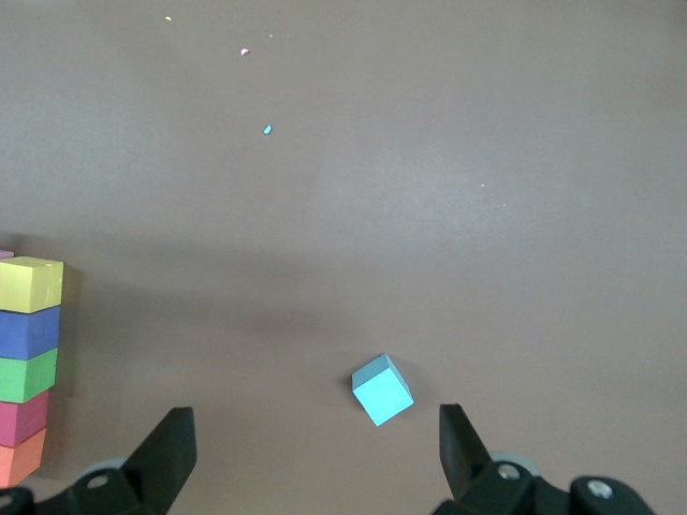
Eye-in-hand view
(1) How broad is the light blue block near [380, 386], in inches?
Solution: 2.4 inches
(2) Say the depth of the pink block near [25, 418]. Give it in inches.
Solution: The pink block near [25, 418] sits about 22.3 inches away.
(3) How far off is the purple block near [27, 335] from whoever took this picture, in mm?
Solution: It's roughly 542 millimeters from the lens.
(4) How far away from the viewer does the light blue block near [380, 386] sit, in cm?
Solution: Close to 53.5 centimeters.
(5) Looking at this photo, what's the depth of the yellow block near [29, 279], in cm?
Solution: Around 53.7 centimeters.
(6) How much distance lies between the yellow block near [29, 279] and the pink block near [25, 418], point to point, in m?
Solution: About 0.199 meters apart.
